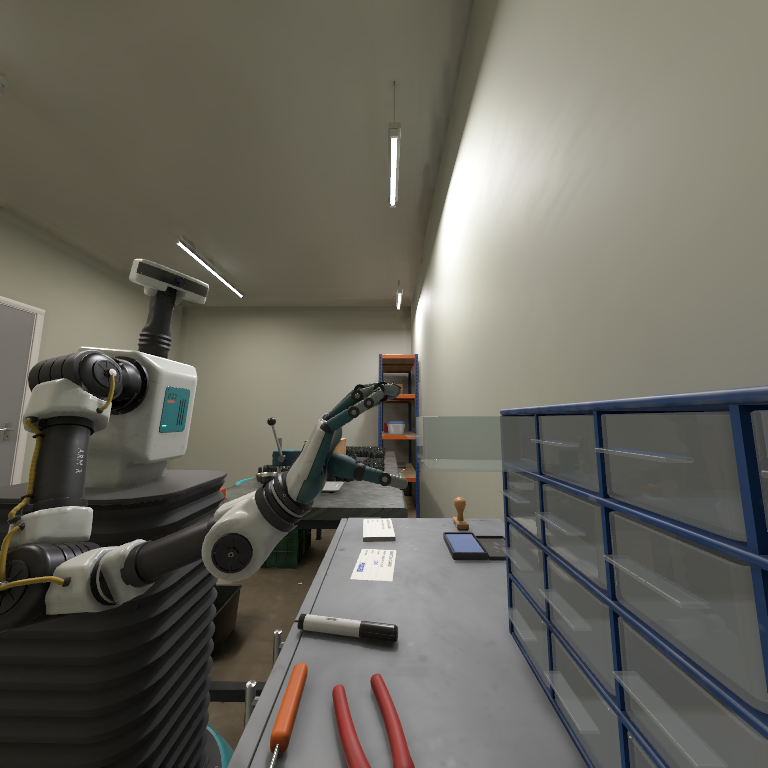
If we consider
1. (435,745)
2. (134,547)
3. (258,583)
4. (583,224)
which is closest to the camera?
(435,745)

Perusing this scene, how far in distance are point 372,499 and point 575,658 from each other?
934 millimetres

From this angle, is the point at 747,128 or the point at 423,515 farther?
the point at 423,515

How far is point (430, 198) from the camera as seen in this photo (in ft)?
7.324

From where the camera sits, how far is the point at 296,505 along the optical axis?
1.127 ft

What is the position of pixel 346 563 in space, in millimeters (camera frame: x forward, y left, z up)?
(594, 75, -358)

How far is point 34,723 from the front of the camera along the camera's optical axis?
52.0cm

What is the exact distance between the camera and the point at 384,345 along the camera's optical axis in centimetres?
428.0

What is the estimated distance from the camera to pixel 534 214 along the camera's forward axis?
69.2cm

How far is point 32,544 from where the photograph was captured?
0.400 meters

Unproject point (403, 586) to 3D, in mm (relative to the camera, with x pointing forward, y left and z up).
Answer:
(513, -34, -348)

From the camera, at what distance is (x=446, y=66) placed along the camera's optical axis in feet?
4.589

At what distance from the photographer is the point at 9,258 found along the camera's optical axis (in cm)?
237.5

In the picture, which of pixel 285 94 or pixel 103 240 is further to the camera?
pixel 103 240

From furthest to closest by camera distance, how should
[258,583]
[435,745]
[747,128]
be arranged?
[258,583] > [747,128] > [435,745]

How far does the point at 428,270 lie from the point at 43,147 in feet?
8.485

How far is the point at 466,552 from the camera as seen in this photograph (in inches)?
24.00

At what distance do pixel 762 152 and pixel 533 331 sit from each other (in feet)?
1.424

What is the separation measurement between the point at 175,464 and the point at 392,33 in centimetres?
482.9

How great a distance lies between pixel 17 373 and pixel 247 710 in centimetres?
352.3

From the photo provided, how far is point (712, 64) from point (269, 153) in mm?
2172

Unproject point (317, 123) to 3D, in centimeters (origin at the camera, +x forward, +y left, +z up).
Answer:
(166.9, 37.2, 145.8)

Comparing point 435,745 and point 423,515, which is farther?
point 423,515
